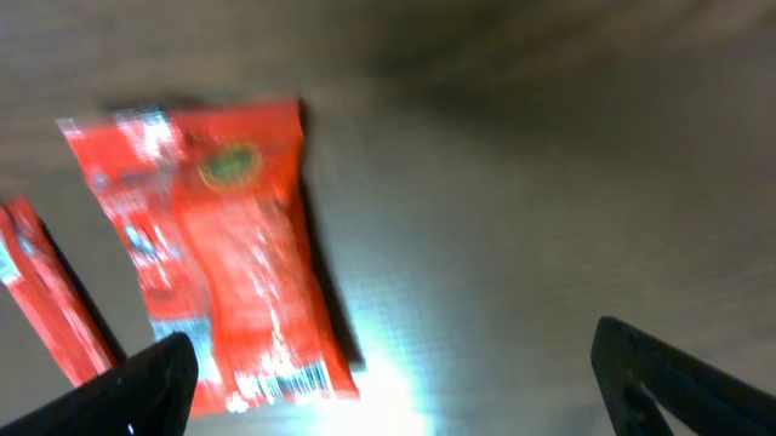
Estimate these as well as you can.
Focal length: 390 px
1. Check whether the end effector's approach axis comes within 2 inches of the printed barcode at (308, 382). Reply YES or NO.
NO
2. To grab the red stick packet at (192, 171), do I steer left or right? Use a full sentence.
Measured against the claw, the red stick packet at (192, 171) lies left.
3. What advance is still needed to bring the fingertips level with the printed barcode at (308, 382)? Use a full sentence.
Only counting the approach direction, the printed barcode at (308, 382) is forward of the fingertip plane by 2.8 inches.
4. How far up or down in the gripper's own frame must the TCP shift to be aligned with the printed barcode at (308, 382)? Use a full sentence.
For the arm to point straight at the printed barcode at (308, 382), its up/down shift in the end effector's frame is 3.3 inches down.
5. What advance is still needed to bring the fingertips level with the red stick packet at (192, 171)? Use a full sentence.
Along where the gripper points, the separation between its tips and the red stick packet at (192, 171) is 4.2 inches.
